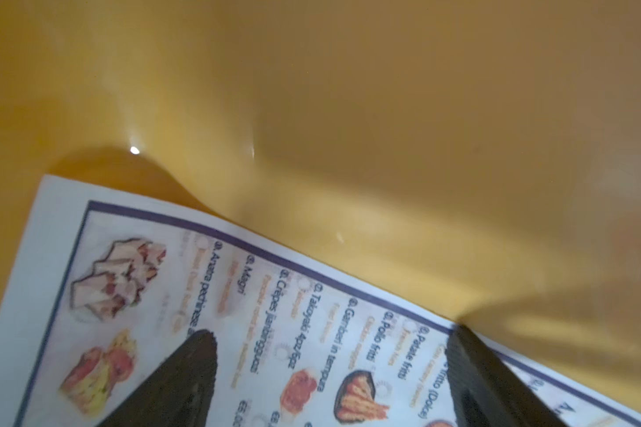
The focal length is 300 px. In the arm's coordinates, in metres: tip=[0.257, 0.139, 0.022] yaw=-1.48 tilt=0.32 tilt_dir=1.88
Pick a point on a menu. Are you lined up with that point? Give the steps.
Menu: pixel (133, 271)
Spot straight below the gripper: (336, 340)
Gap right in the picture ≈ -0.064 m
Gap up in the picture ≈ 0.022 m
Picture right, in the arm's axes = (cos(yaw), sin(yaw)) = (cos(-1.48), sin(-1.48)) = (0.091, -0.996)
Picture up, in the arm's axes = (-sin(yaw), cos(yaw)) = (0.996, 0.091)
Move = gap right * picture right + gap up * picture up = -0.064 * (0.091, -0.996) + 0.022 * (0.996, 0.091) = (0.016, 0.066) m
New position = tip + move = (0.257, 0.139) + (0.016, 0.066) = (0.273, 0.205) m
Length of the move = sqrt(0.016^2 + 0.066^2) = 0.068 m
Lined up (within 0.02 m)? 0.068 >= 0.02, so no
